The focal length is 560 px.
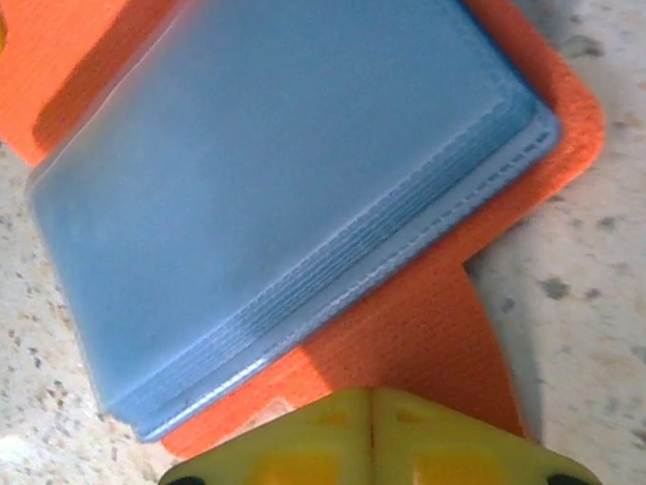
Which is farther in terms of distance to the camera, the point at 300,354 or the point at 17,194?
the point at 17,194

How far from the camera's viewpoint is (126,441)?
134 mm

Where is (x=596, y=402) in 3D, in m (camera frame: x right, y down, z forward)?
(0.040, 0.024, 0.081)

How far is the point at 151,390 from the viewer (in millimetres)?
103

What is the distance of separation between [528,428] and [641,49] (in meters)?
0.059

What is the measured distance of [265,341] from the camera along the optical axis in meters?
0.096

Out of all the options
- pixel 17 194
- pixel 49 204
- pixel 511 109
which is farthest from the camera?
pixel 17 194

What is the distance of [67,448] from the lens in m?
0.145

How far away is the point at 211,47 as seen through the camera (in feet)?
0.321

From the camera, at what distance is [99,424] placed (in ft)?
0.454

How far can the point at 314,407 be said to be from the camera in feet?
0.276

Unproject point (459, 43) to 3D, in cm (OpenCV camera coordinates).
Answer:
(2.0, -2.9, 7.8)

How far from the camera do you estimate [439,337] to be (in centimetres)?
9.0

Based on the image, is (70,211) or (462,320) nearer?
(462,320)

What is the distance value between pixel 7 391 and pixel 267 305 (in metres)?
0.103

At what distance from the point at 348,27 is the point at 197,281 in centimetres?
4.9

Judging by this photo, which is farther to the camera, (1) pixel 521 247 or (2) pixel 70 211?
(2) pixel 70 211

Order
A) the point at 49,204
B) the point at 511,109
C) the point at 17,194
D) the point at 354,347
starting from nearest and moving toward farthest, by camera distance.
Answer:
1. the point at 511,109
2. the point at 354,347
3. the point at 49,204
4. the point at 17,194

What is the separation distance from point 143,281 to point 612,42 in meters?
0.087

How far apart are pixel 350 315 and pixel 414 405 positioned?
0.063ft

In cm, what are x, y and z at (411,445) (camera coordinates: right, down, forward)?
(1.1, 2.6, 7.2)

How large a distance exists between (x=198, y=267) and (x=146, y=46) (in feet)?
0.155

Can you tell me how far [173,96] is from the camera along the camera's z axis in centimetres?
10.2
